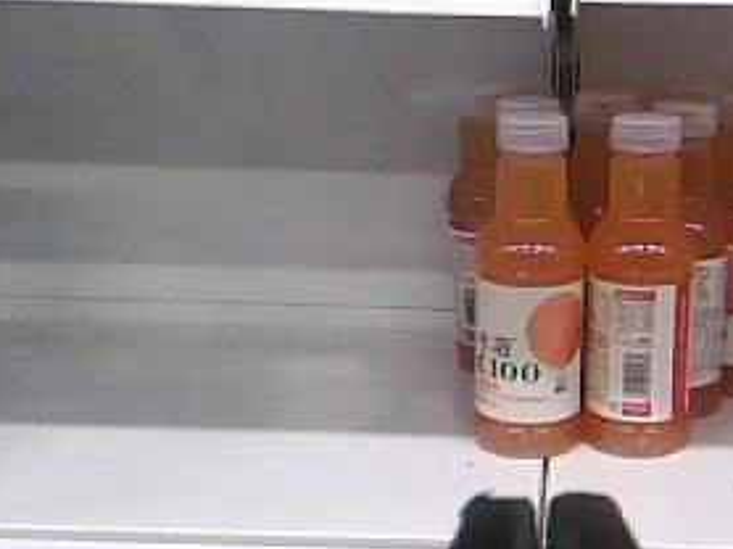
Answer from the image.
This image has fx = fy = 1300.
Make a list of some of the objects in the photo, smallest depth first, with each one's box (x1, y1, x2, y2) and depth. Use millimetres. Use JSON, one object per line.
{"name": "orange bottle", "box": [475, 111, 585, 459], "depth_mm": 725}
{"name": "orange bottle", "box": [583, 113, 696, 457], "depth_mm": 730}
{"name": "orange bottle", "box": [654, 98, 730, 420], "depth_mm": 783}

